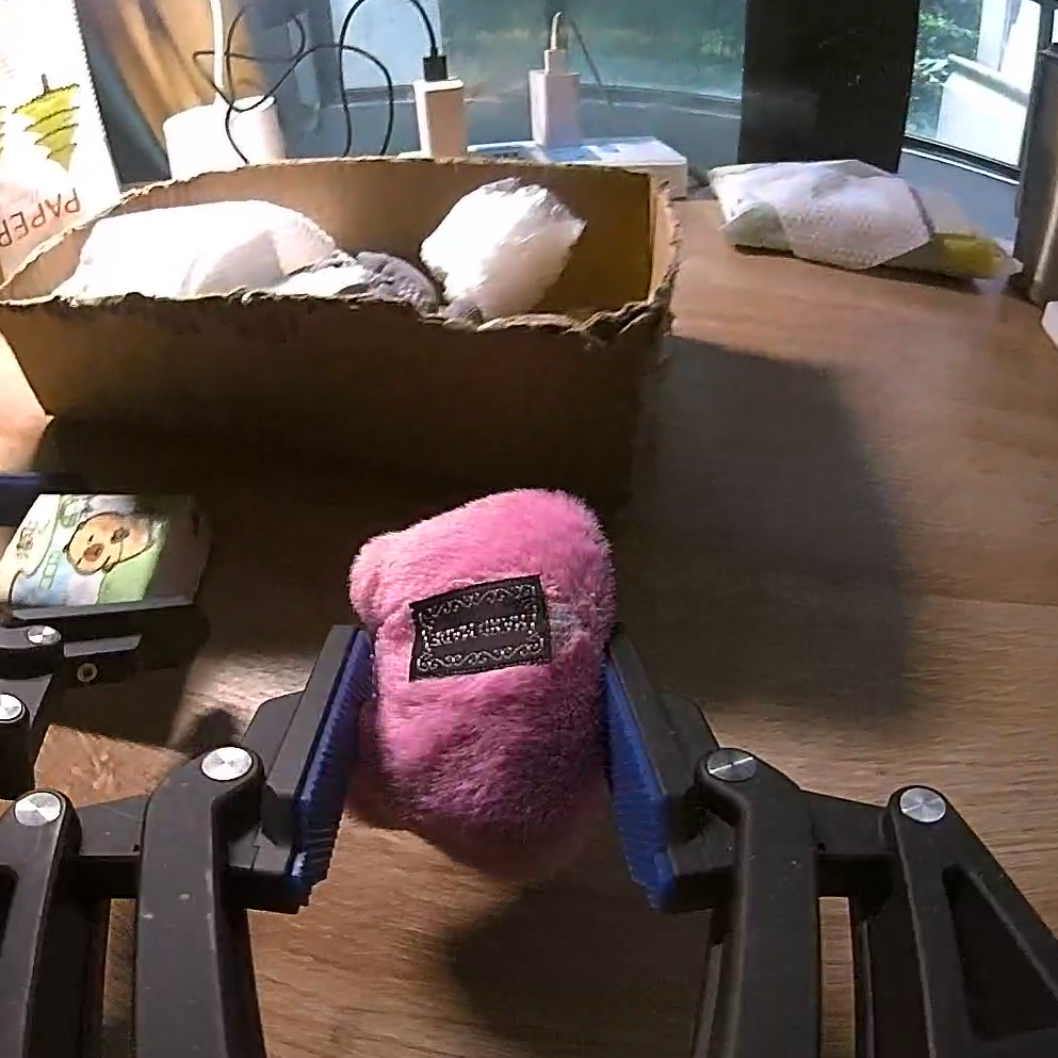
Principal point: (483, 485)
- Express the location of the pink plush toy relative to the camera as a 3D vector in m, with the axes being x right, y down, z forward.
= (0.002, 0.024, 0.110)
